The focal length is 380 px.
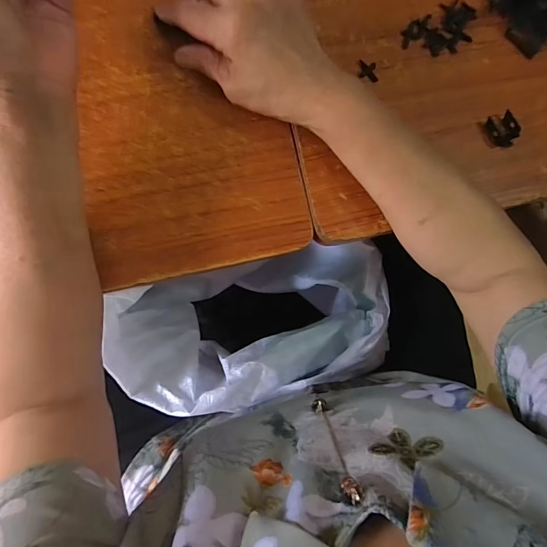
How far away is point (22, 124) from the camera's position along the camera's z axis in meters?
0.247

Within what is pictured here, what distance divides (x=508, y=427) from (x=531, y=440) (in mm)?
15

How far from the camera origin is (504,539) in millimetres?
166

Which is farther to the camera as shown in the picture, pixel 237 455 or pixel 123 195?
pixel 123 195

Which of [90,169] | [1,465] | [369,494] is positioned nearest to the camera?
[369,494]

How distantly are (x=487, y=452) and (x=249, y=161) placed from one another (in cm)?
27.2

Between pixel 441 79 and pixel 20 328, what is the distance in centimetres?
40.4

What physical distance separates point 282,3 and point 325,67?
54mm

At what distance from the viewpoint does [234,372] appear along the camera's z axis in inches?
16.02

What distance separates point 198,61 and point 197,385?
0.324 m

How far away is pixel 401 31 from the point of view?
13.41 inches

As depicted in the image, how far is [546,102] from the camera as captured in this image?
0.355 metres

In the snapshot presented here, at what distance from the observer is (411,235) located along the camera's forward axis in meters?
0.310

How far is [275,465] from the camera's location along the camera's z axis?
0.844ft

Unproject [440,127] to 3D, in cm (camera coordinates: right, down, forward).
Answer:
(15.6, -13.6, 33.8)

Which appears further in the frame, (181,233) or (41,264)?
(181,233)

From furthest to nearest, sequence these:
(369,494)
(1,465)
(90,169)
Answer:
(90,169), (1,465), (369,494)

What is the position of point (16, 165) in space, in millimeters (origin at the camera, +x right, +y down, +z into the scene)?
(-165, -70, 251)

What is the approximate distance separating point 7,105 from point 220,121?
15.0 centimetres

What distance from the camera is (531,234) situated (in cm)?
78.6

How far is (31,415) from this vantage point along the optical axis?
262 millimetres

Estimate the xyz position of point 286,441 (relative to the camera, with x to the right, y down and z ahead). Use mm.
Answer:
(10, 121, 279)

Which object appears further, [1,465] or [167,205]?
[167,205]
